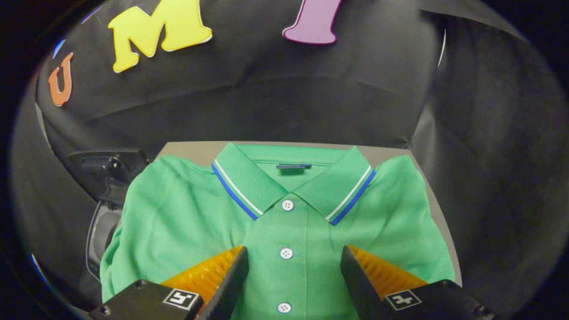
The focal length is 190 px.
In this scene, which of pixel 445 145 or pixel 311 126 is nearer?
pixel 445 145

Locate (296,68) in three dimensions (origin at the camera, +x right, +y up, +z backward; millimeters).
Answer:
(28, 286, -466)

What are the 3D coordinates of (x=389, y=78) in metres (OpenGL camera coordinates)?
(0.269, 0.255, -0.409)

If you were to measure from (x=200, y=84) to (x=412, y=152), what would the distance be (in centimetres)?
65.9

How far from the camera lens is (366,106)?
0.493 meters

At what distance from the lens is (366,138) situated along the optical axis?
1.822 ft

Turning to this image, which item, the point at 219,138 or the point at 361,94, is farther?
the point at 219,138

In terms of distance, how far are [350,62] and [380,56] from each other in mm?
85

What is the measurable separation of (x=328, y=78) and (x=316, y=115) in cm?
13.7

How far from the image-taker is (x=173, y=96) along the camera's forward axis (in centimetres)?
49.5

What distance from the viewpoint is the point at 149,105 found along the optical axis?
49.9 cm

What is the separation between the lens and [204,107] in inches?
21.26

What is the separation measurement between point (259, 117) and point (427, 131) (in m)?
0.501

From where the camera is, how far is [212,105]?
54.0cm

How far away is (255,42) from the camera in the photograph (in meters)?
0.405

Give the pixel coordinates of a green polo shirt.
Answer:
[293, 239]

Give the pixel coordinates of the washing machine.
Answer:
[102,209]

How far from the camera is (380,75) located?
0.417m

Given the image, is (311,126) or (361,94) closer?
(361,94)
